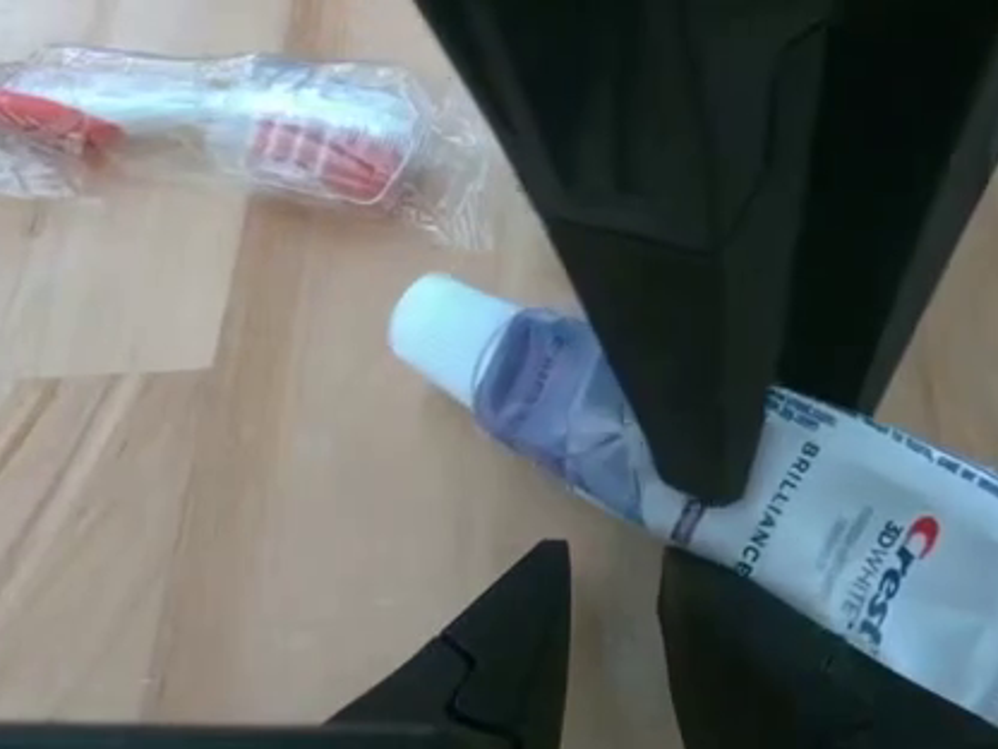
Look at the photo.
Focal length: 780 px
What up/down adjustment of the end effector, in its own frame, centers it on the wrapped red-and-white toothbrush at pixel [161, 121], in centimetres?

You'd move 6.1 centimetres up.

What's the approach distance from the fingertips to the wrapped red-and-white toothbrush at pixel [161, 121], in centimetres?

Around 8.3 centimetres forward.

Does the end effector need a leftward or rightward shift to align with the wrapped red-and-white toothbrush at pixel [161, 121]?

Left, judging by the image.

